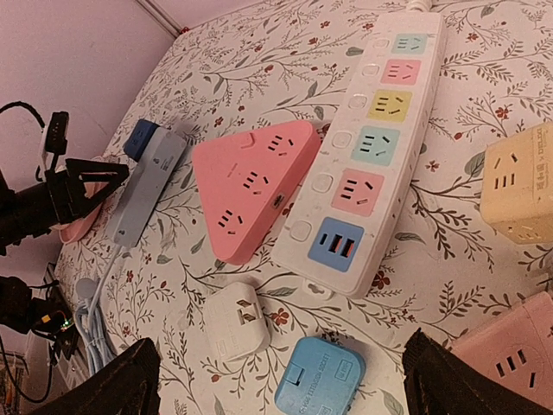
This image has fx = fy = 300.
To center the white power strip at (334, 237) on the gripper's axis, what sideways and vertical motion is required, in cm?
Right: 4.0 centimetres, down: 2.1 centimetres.
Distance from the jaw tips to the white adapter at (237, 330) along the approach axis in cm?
Roughly 10.4 centimetres.
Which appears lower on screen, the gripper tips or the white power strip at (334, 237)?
The gripper tips.
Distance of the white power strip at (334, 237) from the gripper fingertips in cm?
Roughly 12.5 centimetres.
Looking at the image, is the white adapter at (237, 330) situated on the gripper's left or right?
Left.
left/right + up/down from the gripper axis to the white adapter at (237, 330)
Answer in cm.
Left: 3.5 centimetres, down: 10.7 centimetres.
